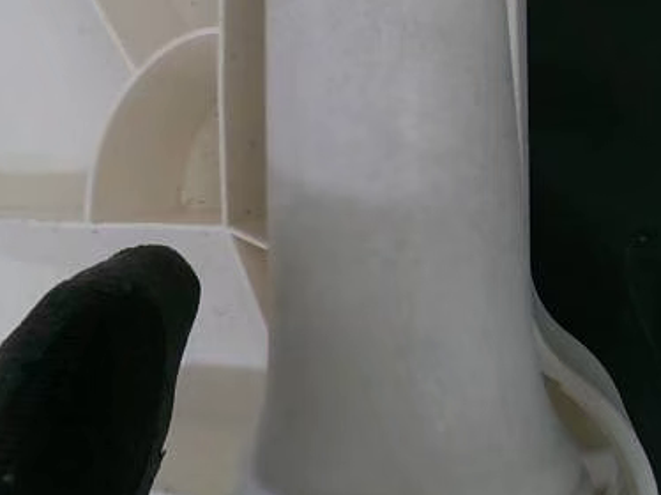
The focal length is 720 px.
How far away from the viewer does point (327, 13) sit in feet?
0.307

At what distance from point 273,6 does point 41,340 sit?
5.5 cm

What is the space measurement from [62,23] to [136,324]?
0.144m

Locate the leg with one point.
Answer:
(387, 195)

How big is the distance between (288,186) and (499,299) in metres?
0.032

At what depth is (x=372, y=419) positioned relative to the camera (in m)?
0.087

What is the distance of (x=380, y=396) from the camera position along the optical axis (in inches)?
3.43

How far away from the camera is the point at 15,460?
6.4 centimetres

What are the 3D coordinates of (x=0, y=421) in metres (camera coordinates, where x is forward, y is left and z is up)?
(0.067, 0.029, -0.015)

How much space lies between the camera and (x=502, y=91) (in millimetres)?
94

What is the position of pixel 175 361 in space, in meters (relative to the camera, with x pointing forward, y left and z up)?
(0.100, 0.021, -0.015)

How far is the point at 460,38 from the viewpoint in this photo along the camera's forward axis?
0.091 m

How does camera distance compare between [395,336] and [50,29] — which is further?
[50,29]

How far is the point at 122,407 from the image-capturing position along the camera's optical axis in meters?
0.079

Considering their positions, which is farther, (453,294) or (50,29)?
(50,29)

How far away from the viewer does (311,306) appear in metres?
0.094
